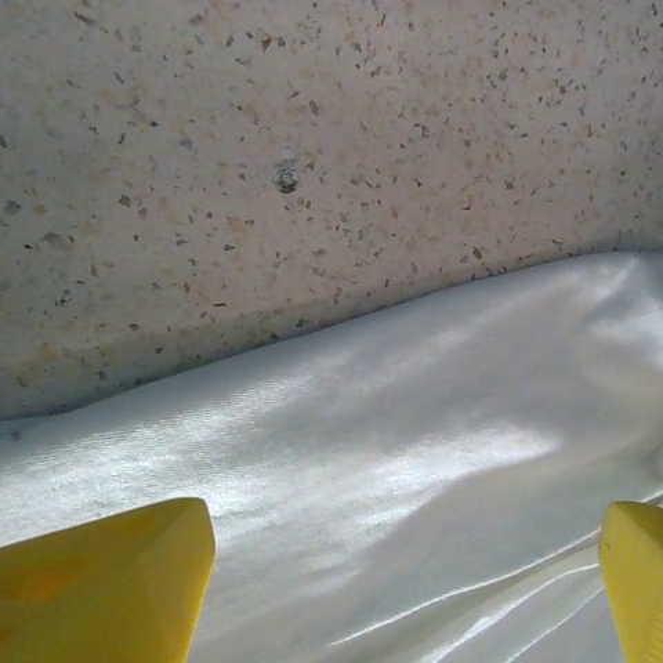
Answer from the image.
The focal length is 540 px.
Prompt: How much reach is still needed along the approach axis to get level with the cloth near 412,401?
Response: 0.085 metres

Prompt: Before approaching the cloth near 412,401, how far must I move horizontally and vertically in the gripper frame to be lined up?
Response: right by 0.002 metres; down by 0.032 metres

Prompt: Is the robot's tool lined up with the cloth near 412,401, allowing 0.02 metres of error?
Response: no

